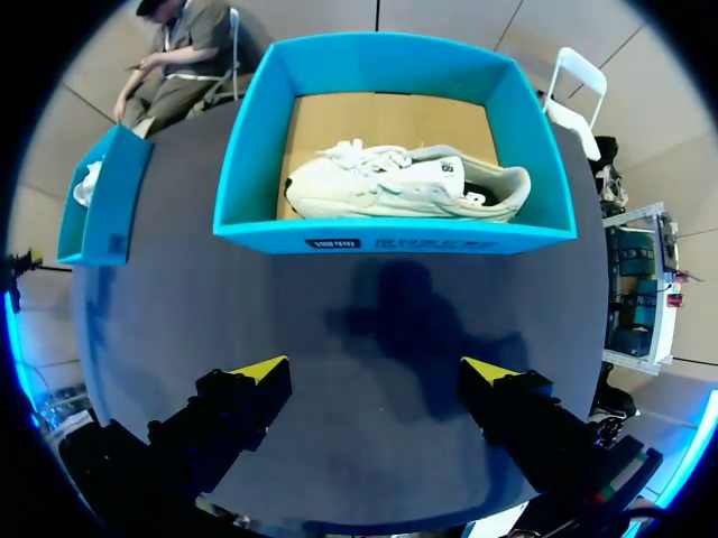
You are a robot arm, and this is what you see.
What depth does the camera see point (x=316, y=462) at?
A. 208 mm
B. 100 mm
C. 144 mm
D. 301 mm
D. 301 mm
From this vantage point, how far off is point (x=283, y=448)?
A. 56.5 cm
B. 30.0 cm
B. 30.0 cm
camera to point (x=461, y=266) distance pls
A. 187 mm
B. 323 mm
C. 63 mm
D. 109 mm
B. 323 mm
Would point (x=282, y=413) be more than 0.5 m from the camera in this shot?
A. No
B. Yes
A. No
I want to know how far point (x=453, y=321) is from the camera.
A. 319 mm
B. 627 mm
A. 319 mm
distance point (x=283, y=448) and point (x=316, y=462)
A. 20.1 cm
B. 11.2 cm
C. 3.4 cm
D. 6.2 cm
D. 6.2 cm
